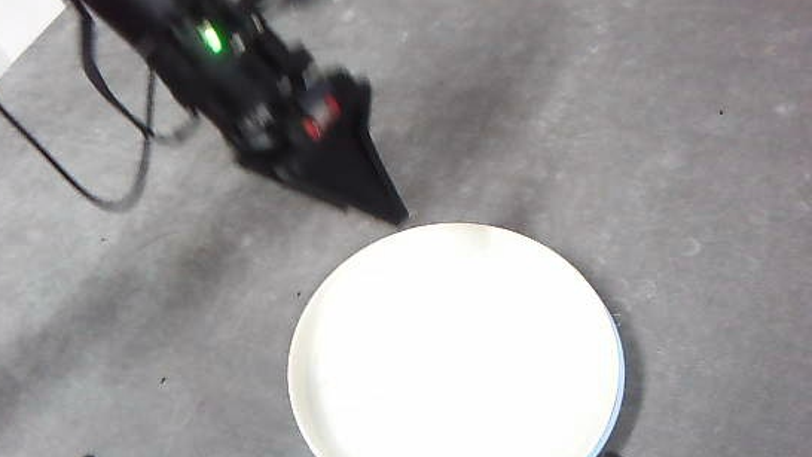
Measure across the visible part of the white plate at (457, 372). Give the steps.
Real span ≈ 20.7 cm
Edge pixels: (289, 374), (623, 374)
Apparent span = 623 - 289 = 334 px
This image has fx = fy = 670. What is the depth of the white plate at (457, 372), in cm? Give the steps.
Depth = focal length · real span / apparent span = 670 · 20.7 / 334 = 41.5 cm
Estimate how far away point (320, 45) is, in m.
0.670
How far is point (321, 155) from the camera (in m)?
0.355
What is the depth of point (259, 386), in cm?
47.7
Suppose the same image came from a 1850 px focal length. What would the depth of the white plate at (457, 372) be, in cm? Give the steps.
Depth = focal length · real span / apparent span = 1850 · 20.7 / 334 = 114.7 cm
